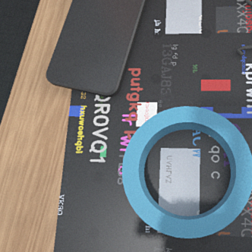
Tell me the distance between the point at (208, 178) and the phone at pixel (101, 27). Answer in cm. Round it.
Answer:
~18 cm.
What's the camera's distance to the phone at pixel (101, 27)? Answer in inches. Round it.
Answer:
~10 in.
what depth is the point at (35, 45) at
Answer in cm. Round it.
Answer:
~28 cm.
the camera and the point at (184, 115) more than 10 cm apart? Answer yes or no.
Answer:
Yes.
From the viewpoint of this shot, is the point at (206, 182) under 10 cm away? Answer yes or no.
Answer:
No.
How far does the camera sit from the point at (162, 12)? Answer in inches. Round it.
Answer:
~10 in.
